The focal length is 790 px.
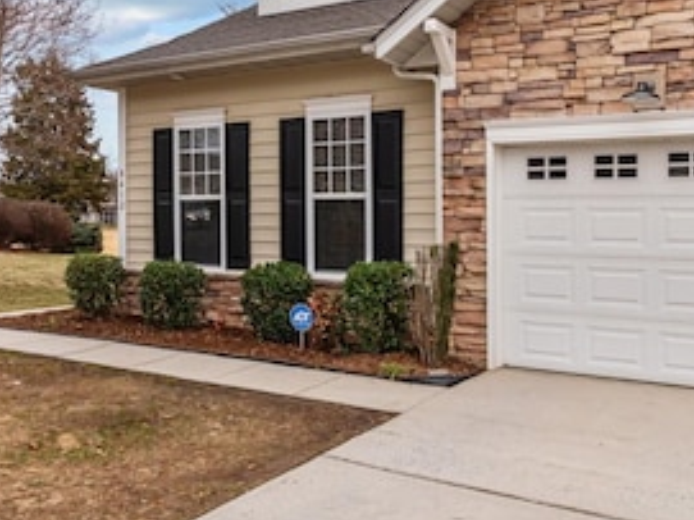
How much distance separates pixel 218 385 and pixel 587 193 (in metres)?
3.73

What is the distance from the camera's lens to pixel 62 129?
31666 mm

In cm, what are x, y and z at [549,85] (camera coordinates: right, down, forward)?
(180, -157, 734)

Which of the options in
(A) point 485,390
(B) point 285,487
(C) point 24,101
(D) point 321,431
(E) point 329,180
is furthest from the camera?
(C) point 24,101

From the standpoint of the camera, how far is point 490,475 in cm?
470

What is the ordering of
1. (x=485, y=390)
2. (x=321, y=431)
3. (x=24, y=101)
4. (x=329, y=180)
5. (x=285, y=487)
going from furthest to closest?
(x=24, y=101)
(x=329, y=180)
(x=485, y=390)
(x=321, y=431)
(x=285, y=487)

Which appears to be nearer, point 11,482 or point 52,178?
point 11,482

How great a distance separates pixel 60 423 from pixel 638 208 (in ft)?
16.8

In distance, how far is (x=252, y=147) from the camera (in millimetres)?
9296

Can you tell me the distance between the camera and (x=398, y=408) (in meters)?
6.19

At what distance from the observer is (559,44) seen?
729 cm

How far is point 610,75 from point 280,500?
15.9 ft

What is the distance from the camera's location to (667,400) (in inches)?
255

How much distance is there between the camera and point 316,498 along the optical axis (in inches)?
168

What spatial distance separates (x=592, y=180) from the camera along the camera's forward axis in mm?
7321

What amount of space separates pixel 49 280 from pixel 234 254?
9.28m

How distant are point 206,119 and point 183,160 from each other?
0.63 metres

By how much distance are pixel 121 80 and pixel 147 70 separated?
0.55 m

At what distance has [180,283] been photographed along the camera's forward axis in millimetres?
9379

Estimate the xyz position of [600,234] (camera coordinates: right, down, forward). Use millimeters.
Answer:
(2240, -226, 7289)

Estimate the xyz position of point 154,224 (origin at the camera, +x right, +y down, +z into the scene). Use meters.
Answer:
(-2.51, -0.46, 10.11)

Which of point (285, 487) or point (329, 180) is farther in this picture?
point (329, 180)

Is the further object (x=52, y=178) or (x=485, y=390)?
(x=52, y=178)
